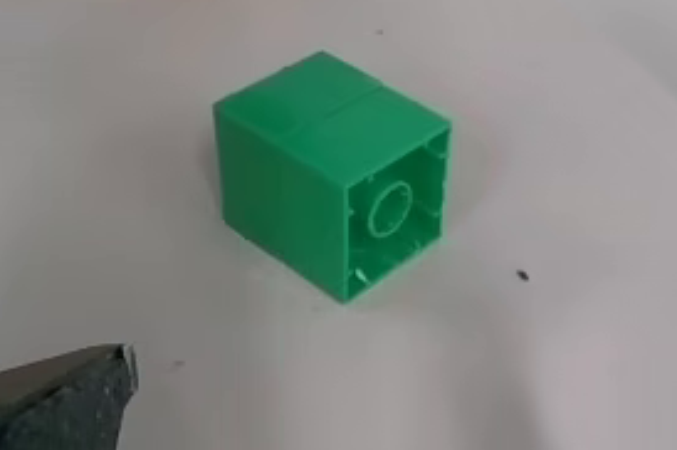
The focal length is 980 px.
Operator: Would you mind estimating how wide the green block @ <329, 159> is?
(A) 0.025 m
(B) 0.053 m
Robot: (B)
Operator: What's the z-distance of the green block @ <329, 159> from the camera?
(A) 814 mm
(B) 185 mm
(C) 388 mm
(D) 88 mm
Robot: (B)
